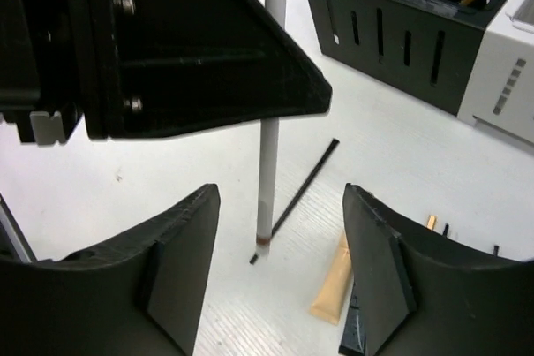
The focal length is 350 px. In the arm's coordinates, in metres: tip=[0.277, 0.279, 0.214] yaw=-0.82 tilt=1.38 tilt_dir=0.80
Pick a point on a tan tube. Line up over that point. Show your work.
Tan tube: at (331, 290)
Where the gripper would land: (337, 270)
Error right in the picture: about -0.006 m
Error up in the picture: about -0.017 m
Picture right, in the arm's axes = (cos(yaw), sin(yaw)) = (cos(-0.82), sin(-0.82)) = (0.682, -0.731)
Picture up, in the arm's axes = (-sin(yaw), cos(yaw)) = (0.731, 0.682)
Move = error right * picture right + error up * picture up = -0.006 * (0.682, -0.731) + (-0.017) * (0.731, 0.682) = (-0.017, -0.007) m
New position = tip + move = (0.277, 0.279) + (-0.017, -0.007) = (0.260, 0.272) m
Length of the move = sqrt((-0.017)^2 + (-0.007)^2) = 0.018 m
Lined up already (within 0.02 m)? 0.018 < 0.02, so yes
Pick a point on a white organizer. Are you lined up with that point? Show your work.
White organizer: at (521, 74)
Where the gripper would land: (337, 270)
Error right in the picture: about 0.166 m
Error up in the picture: about 0.125 m
Picture right, in the arm's axes = (cos(yaw), sin(yaw)) = (cos(-0.82), sin(-0.82)) = (0.682, -0.731)
Picture up, in the arm's axes = (-sin(yaw), cos(yaw)) = (0.731, 0.682)
Move = error right * picture right + error up * picture up = 0.166 * (0.682, -0.731) + 0.125 * (0.731, 0.682) = (0.205, -0.036) m
New position = tip + move = (0.277, 0.279) + (0.205, -0.036) = (0.482, 0.243) m
Length of the move = sqrt(0.205^2 + (-0.036)^2) = 0.208 m
Lined up (within 0.02 m)? 0.208 >= 0.02, so no
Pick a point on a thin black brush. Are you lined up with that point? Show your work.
Thin black brush: at (304, 188)
Where the gripper would land: (337, 270)
Error right in the picture: about -0.029 m
Error up in the picture: about 0.087 m
Picture right, in the arm's axes = (cos(yaw), sin(yaw)) = (cos(-0.82), sin(-0.82)) = (0.682, -0.731)
Picture up, in the arm's axes = (-sin(yaw), cos(yaw)) = (0.731, 0.682)
Move = error right * picture right + error up * picture up = -0.029 * (0.682, -0.731) + 0.087 * (0.731, 0.682) = (0.044, 0.081) m
New position = tip + move = (0.277, 0.279) + (0.044, 0.081) = (0.321, 0.360) m
Length of the move = sqrt(0.044^2 + 0.081^2) = 0.092 m
Lined up (within 0.02 m)? 0.092 >= 0.02, so no
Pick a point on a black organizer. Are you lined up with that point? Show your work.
Black organizer: at (397, 30)
Where the gripper would land: (337, 270)
Error right in the picture: about 0.084 m
Error up in the picture: about 0.198 m
Picture right, in the arm's axes = (cos(yaw), sin(yaw)) = (cos(-0.82), sin(-0.82)) = (0.682, -0.731)
Picture up, in the arm's axes = (-sin(yaw), cos(yaw)) = (0.731, 0.682)
Move = error right * picture right + error up * picture up = 0.084 * (0.682, -0.731) + 0.198 * (0.731, 0.682) = (0.202, 0.074) m
New position = tip + move = (0.277, 0.279) + (0.202, 0.074) = (0.479, 0.353) m
Length of the move = sqrt(0.202^2 + 0.074^2) = 0.215 m
Lined up (within 0.02 m)? 0.215 >= 0.02, so no
